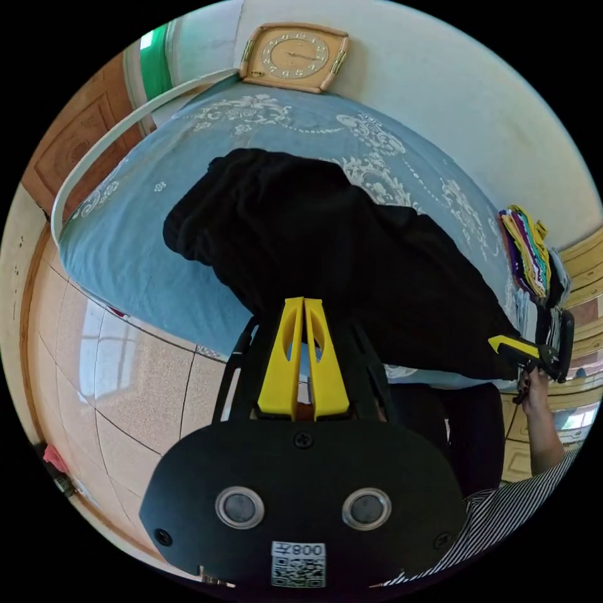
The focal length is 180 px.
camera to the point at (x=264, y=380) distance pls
The camera is 71 mm from the point at (x=264, y=380).
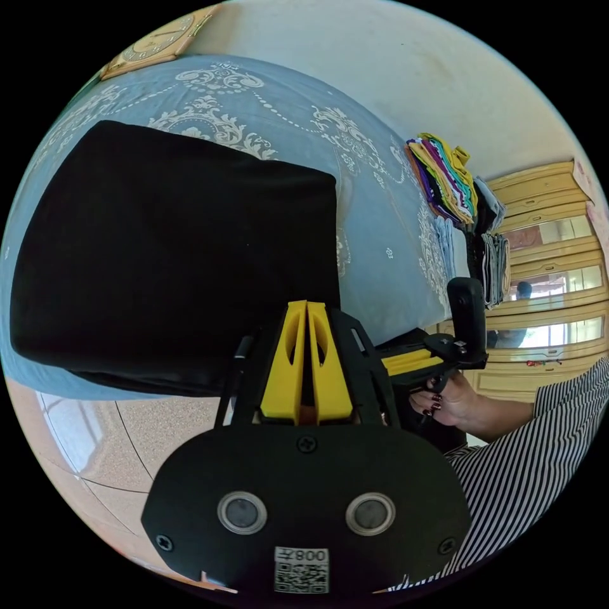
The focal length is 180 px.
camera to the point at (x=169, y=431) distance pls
The camera is 485 mm from the point at (x=169, y=431).
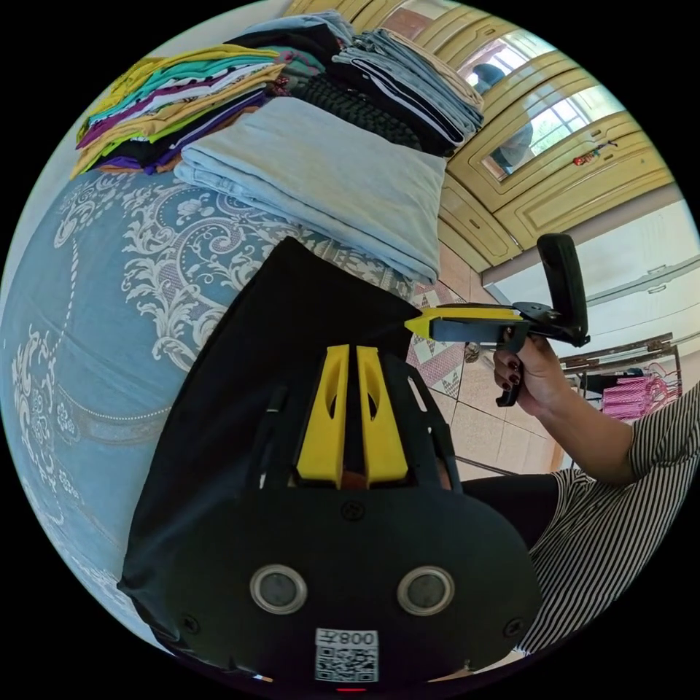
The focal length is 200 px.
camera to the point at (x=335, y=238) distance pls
The camera is 283 mm from the point at (x=335, y=238).
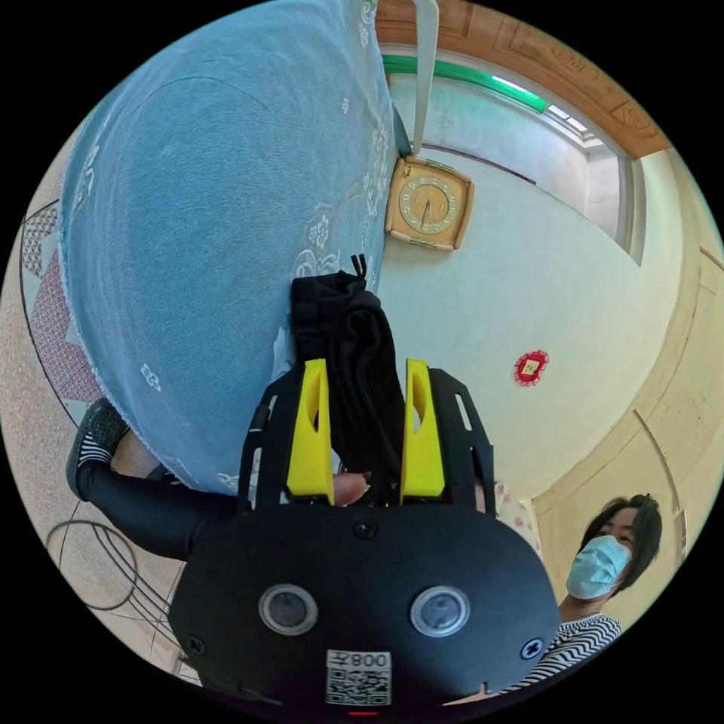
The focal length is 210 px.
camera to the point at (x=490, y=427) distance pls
The camera is 1402 mm from the point at (x=490, y=427).
